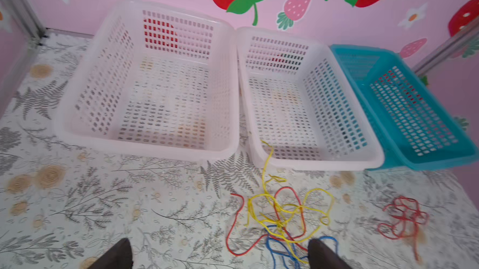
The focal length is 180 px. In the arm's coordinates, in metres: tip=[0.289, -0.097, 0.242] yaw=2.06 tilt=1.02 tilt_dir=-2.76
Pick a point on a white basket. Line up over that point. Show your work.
White basket: at (150, 98)
Going straight down, the gripper lands at: (194, 260)
Offset right in the picture ≈ -0.120 m
Offset up in the picture ≈ 0.295 m
Picture right, in the arm's axes = (cos(yaw), sin(yaw)) = (cos(2.06), sin(2.06)) = (-0.470, 0.883)
Picture up, in the arm's axes = (-sin(yaw), cos(yaw)) = (-0.883, -0.470)
Move = offset right × picture right + offset up × picture up = -0.120 × (-0.470, 0.883) + 0.295 × (-0.883, -0.470) = (-0.204, -0.245) m
Target = tip + move = (0.289, -0.097) + (-0.204, -0.245) = (0.085, -0.342) m
Distance to move = √((-0.204)² + (-0.245)²) = 0.319 m
Lined up before moving (within 0.02 m)? 0.319 ≥ 0.02, so no
